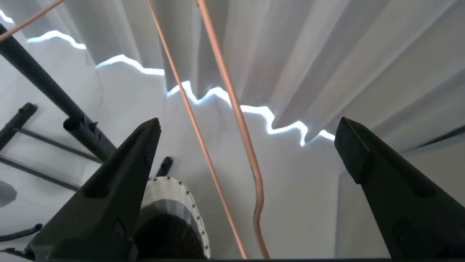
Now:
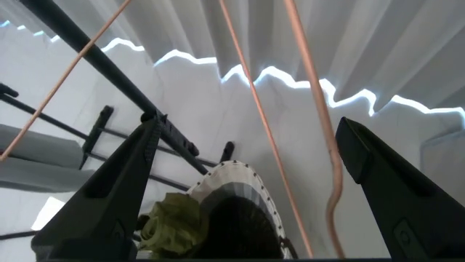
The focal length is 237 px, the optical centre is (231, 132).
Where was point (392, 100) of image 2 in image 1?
[320, 134]
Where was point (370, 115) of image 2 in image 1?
[301, 145]
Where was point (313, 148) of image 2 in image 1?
[249, 171]
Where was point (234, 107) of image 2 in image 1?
[177, 122]
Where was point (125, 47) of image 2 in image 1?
[63, 42]
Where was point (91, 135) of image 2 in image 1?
[2, 134]
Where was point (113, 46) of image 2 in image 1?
[49, 39]
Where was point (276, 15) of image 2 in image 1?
[227, 41]
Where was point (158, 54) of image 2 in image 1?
[102, 57]
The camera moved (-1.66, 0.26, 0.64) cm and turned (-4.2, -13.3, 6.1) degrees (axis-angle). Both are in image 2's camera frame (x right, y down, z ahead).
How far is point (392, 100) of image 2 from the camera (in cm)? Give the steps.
Match in image 1: (320, 134)
Lens distortion: small
Corrected for the turn = (320, 134) rotated by (4.2, 13.3, -6.1) degrees = (389, 102)
Disparity in x = 389 - 392 = -3 px, too small to triangulate
Depth: about 107.8 cm
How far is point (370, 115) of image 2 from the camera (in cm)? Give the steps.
Match in image 1: (301, 145)
Lens distortion: small
Corrected for the turn = (301, 145) rotated by (4.2, 13.3, -6.1) degrees = (367, 117)
Disparity in x = 367 - 370 = -3 px, too small to triangulate
Depth: about 109.2 cm
